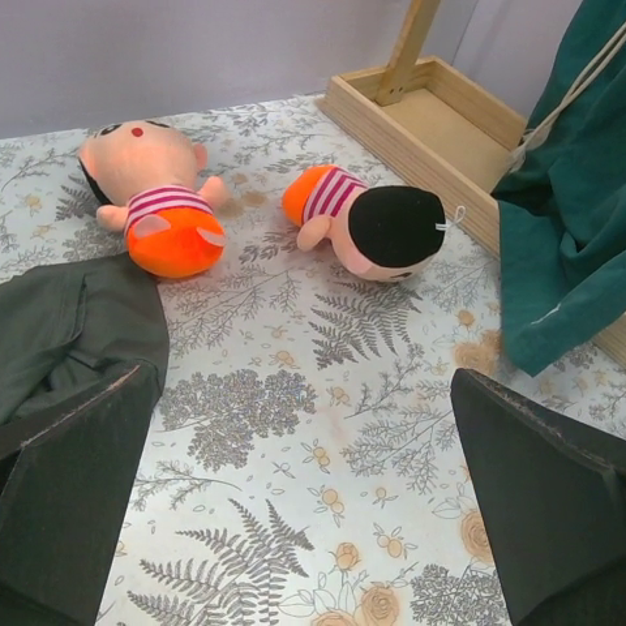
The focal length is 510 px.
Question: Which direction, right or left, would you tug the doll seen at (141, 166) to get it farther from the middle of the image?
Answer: left

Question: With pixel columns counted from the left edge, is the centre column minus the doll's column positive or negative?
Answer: positive

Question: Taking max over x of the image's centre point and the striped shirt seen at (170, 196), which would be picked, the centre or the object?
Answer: the centre

